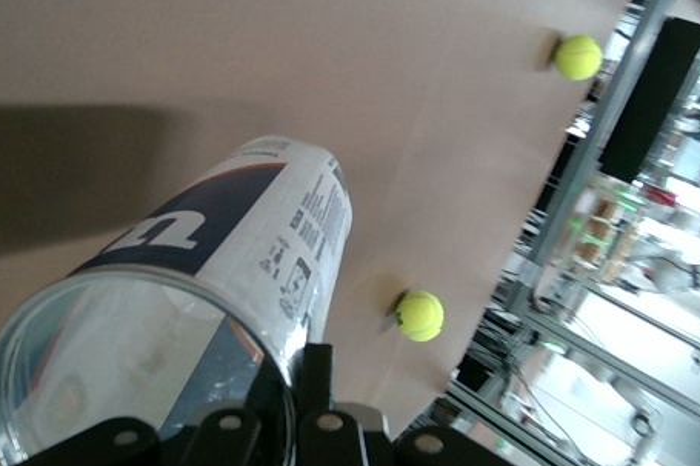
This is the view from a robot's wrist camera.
The width of the tennis ball at (419,311) is 2.5in.
Judging by eye, the tennis ball at (419,311) is 31.8in from the camera.
